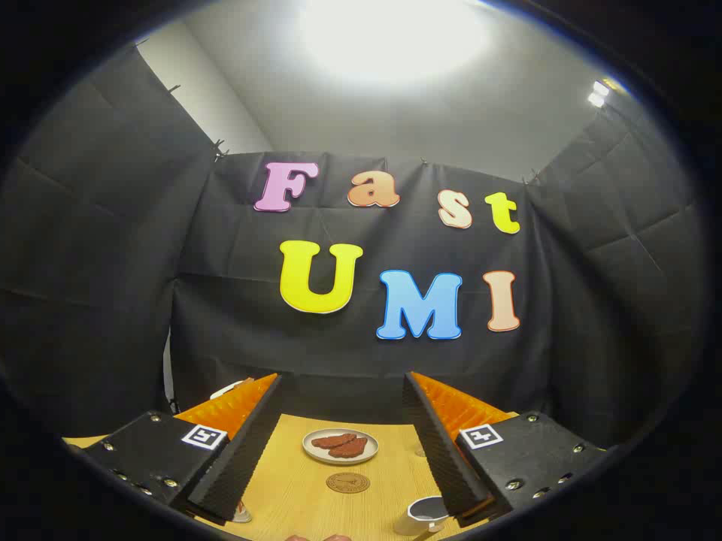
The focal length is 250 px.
I want to know how far the spot at <532, 162> is from the camera. No need to be exact. Use a full sentence.
Along the camera's viewing axis, the spot at <532, 162> is 75in out.

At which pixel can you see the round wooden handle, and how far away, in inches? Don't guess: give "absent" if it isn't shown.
absent

